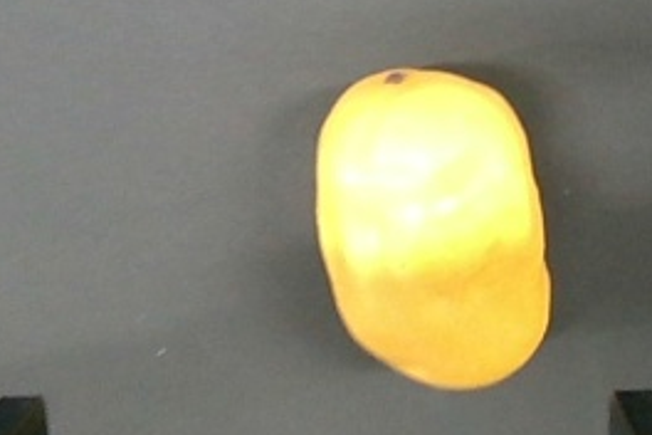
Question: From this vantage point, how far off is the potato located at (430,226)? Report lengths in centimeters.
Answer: 23.3 centimeters

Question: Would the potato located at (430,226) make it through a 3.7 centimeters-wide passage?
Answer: nope

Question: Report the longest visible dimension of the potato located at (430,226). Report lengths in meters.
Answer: 0.084 meters

